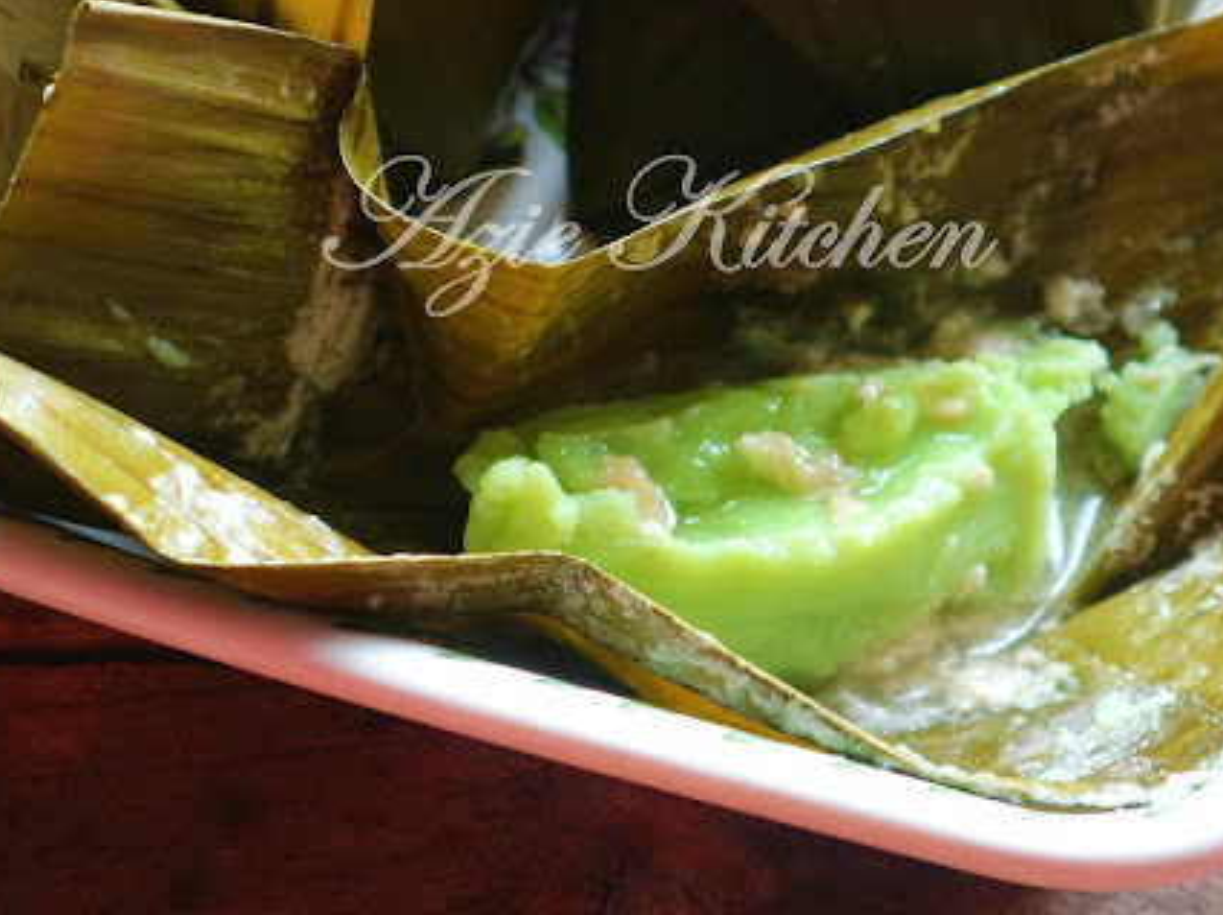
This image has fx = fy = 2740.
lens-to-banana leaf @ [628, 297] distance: 28 cm.
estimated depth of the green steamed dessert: 27 cm.
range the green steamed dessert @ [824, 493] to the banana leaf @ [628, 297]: 3 cm.
